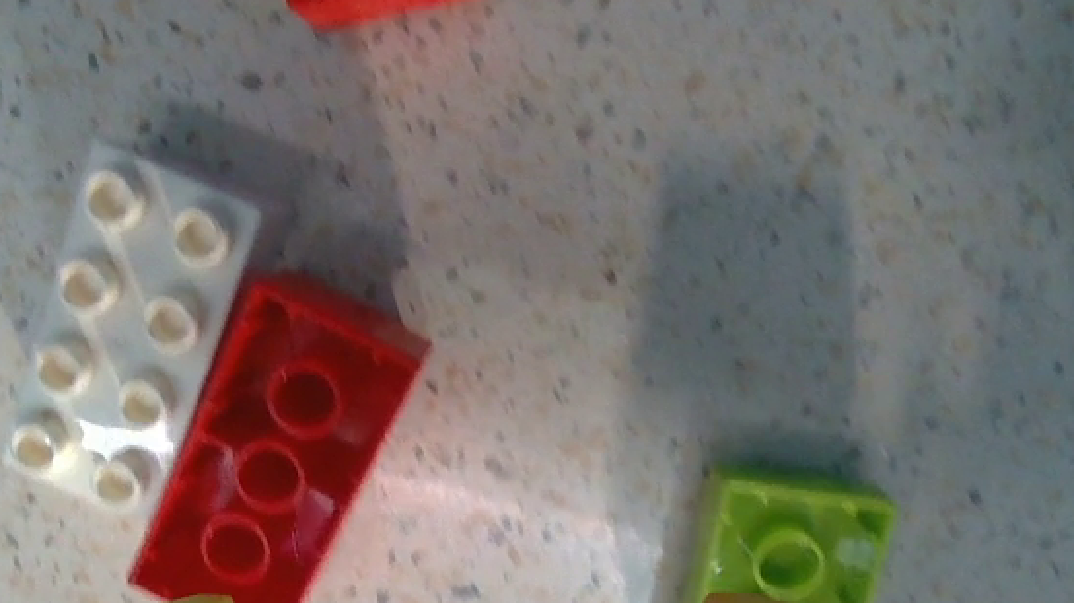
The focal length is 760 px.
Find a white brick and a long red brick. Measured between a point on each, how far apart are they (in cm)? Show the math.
White brick: pixel (125, 335), depth: about 13.4 cm
Long red brick: pixel (281, 450), depth: about 13.4 cm
Gap in the image plane: about 3.4 cm
Depth gap = 13.4 - 13.4 = 0.0 cm
Distance = sqrt(gap in the image plane^2 + depth gap^2) = sqrt(3.4^2 + 0.0^2) = 3.4 cm
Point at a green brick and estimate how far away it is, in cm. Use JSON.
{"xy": [785, 549], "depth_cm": 14.4}
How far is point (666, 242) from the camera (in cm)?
14.2
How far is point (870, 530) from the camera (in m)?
0.139
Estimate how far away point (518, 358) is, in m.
0.149
